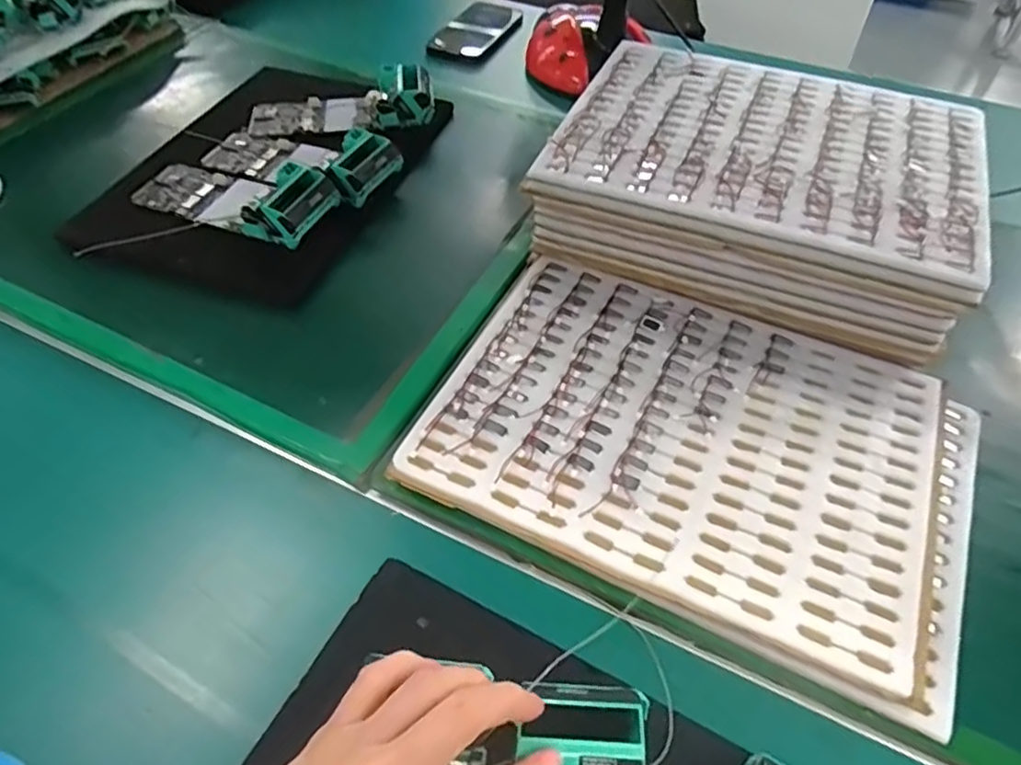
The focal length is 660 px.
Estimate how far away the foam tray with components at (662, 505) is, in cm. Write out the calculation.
Edge pixels: (394, 450), (919, 663)
True span ~ 38.8 cm
Apparent span = sqrt((919 - 394)**2 + (663 - 450)**2) = 567 px
Distance from the camera = focal length * true span / apparent span = 660 * 38.8 / 567 = 45.2 cm
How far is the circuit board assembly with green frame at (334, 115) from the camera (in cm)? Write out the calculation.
Edge pixels: (251, 110), (433, 94)
True span ~ 19.4 cm
Apparent span = sqrt((433 - 251)**2 + (110 - 94)**2) = 183 px
Distance from the camera = focal length * true span / apparent span = 660 * 19.4 / 183 = 70.0 cm
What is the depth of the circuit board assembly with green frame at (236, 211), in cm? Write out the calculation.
Edge pixels: (131, 195), (340, 201)
True span ~ 18.8 cm
Apparent span = sqrt((340 - 131)**2 + (201 - 195)**2) = 209 px
Distance from the camera = focal length * true span / apparent span = 660 * 18.8 / 209 = 59.4 cm
